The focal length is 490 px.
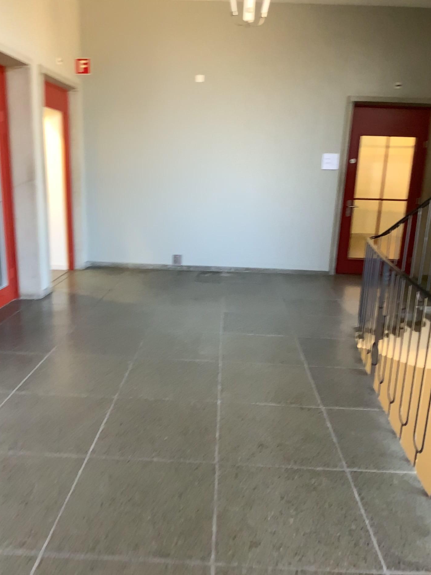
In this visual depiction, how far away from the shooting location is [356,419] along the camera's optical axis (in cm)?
304

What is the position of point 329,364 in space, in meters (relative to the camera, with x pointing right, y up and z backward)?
(0.90, -0.60, -3.86)

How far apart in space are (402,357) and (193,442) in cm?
145

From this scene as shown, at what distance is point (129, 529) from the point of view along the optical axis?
2.09 metres

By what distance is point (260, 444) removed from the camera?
2.75 metres

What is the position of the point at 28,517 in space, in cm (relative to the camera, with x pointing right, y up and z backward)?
(-81, -100, -213)

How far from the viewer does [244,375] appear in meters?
3.61

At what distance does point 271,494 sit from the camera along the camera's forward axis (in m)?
2.33

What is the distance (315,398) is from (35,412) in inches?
70.5

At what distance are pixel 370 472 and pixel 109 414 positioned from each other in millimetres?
1528

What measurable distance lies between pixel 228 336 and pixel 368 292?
53.2 inches

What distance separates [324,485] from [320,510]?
7.4 inches

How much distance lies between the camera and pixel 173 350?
4.02 meters

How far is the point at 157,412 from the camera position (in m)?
3.04

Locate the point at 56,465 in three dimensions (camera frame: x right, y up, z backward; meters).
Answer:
(-0.81, -0.90, -2.49)

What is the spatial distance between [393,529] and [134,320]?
3.07 meters

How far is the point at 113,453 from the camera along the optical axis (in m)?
2.61

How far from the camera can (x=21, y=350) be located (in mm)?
3869
